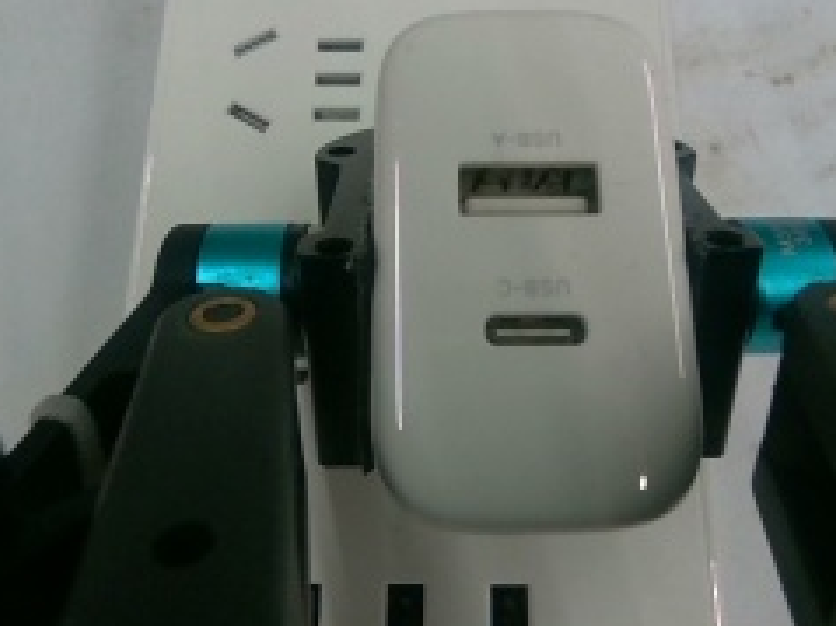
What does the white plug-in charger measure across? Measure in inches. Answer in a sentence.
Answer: For the white plug-in charger, the width is 1.3 inches.
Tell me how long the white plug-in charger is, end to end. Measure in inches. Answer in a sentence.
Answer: Along its longest axis, the white plug-in charger measures 2.3 inches.
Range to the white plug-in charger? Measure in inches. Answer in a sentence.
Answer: Looking through the camera, the white plug-in charger is about 3.3 inches away.
